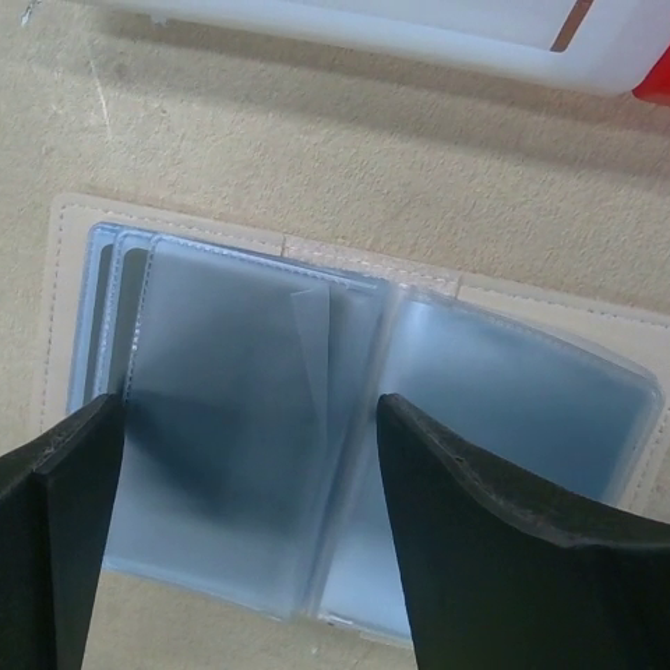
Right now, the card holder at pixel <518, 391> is three inches from the gripper tips.
